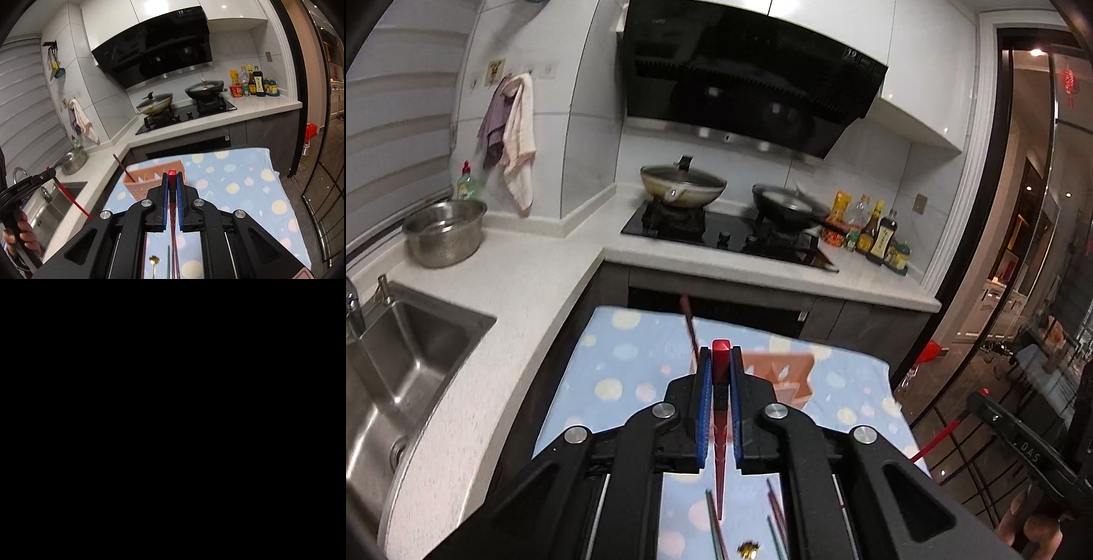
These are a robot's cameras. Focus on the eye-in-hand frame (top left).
Compute the depth of the surface at (143, 183) in camera coordinates. Give it in inches.
roughly 13.8 inches
How much depth separates the surface at (233, 165) from the surface at (91, 175)? Give it in inches.
roughly 6.6 inches
Tell me the distance from the viewpoint to the surface at (165, 62). Give it in inches.
roughly 39.4 inches
Looking at this photo, what's the depth of the surface at (174, 107)? Give it in inches.
roughly 51.3 inches
The surface at (201, 41): less than 16 inches from camera?
no
